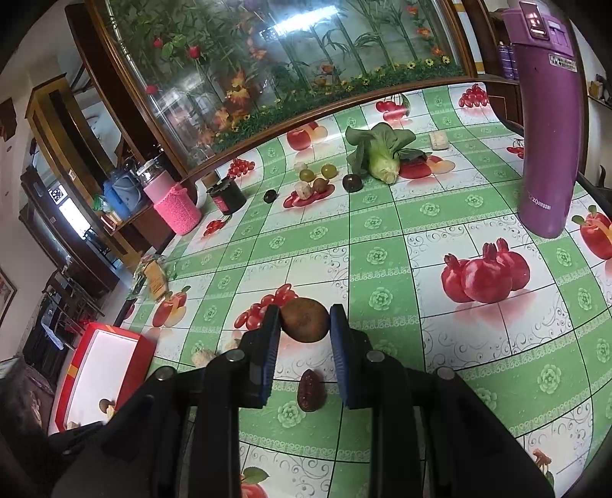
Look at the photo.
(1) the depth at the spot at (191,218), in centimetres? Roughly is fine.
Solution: 48 centimeters
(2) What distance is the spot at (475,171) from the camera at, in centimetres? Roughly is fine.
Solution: 24 centimeters
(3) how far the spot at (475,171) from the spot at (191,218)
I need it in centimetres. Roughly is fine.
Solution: 53 centimeters
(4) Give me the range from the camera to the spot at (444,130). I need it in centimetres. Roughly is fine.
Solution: 35 centimeters
